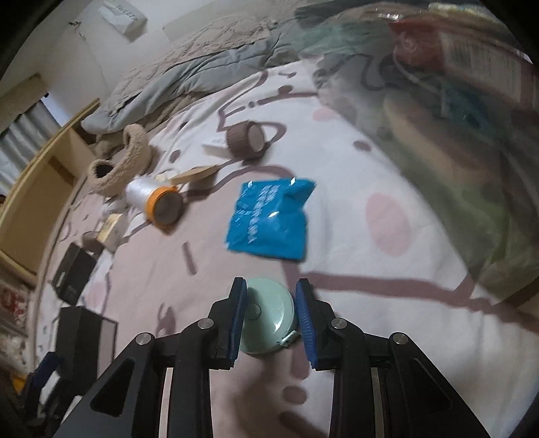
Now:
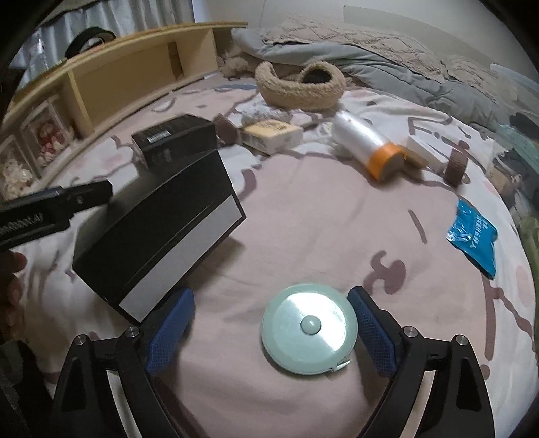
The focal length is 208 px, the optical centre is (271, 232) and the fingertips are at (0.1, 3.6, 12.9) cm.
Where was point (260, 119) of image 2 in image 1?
[106, 218]
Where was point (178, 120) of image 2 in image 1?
[66, 256]
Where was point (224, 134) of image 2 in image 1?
[93, 247]
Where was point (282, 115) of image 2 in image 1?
[116, 204]
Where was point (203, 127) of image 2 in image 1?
[76, 256]
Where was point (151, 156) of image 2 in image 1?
[64, 296]
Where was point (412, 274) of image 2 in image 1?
[179, 313]
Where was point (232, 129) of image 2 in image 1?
[94, 241]
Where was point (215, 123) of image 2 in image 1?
[82, 246]
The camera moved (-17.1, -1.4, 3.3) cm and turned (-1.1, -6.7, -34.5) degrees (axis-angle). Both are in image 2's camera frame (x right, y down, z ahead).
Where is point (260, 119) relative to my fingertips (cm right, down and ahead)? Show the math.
Match in image 1: (106, 218)
Lens distortion: too large to triangulate
Estimated depth ≈ 27.3 cm
Right of the camera ≈ -1.7 cm
Down from the camera ≈ -16.5 cm
From the fingertips = (right, down, depth) - fingertips = (-1.7, -16.5, 27.3) - (0.1, 3.6, 12.9) = (-1.8, -20.1, 14.4) cm
Between the fingers? no
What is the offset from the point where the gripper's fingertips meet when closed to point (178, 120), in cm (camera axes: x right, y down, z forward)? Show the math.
Match in image 1: (66, 256)
Lens distortion: too large to triangulate
Estimated depth ≈ 24.7 cm
Right of the camera ≈ -13.5 cm
Down from the camera ≈ -16.1 cm
From the fingertips = (right, down, depth) - fingertips = (-13.5, -16.1, 24.7) - (0.1, 3.6, 12.9) = (-13.6, -19.7, 11.8) cm
Between the fingers? no
